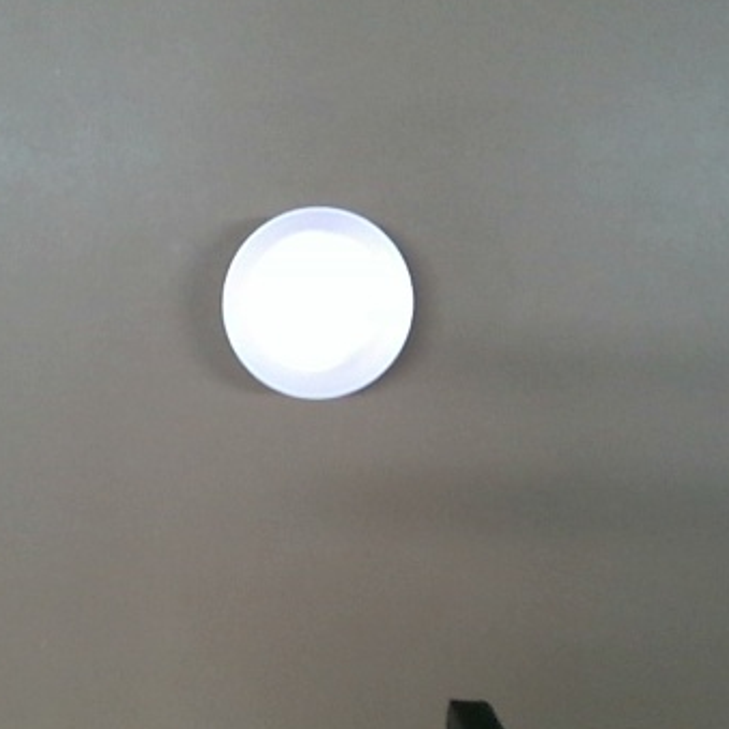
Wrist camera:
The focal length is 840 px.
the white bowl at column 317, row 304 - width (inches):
5
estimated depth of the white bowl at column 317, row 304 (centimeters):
56
